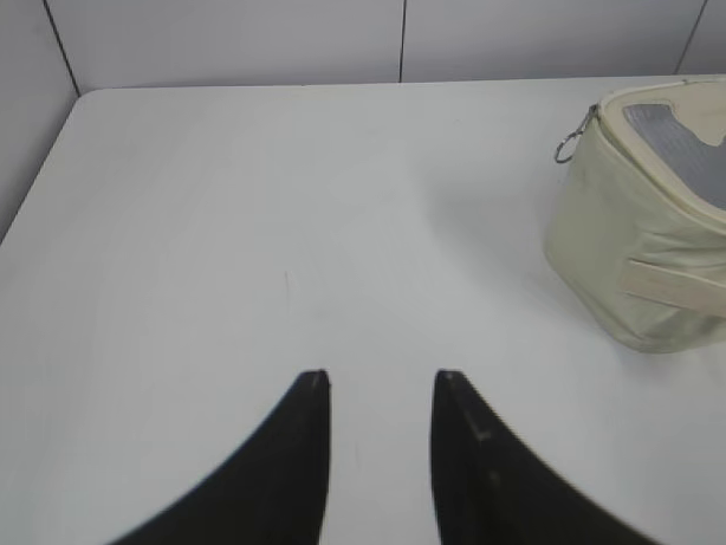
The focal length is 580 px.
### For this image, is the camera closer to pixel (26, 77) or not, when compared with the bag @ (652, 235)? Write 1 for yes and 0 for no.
0

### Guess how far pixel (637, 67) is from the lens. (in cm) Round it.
Approximately 71 centimetres.

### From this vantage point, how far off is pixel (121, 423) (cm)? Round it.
Roughly 37 centimetres.

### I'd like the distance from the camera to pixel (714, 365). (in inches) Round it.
That's 16 inches.

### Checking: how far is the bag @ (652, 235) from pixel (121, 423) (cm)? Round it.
Straight line: 34 centimetres.

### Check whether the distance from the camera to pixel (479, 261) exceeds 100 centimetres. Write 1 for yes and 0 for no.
0

